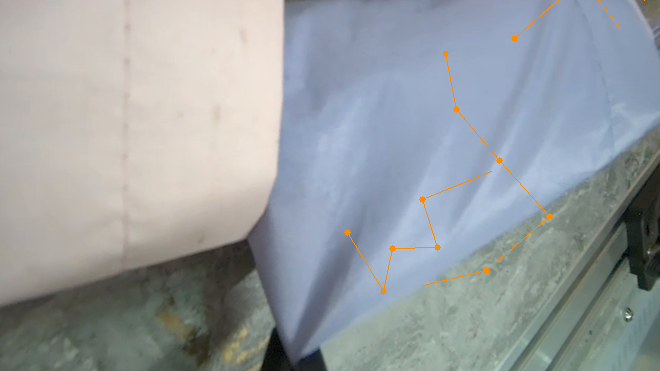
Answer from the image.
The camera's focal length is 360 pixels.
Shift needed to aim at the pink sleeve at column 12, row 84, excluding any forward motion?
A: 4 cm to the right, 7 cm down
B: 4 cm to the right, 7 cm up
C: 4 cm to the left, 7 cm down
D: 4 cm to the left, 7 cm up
D
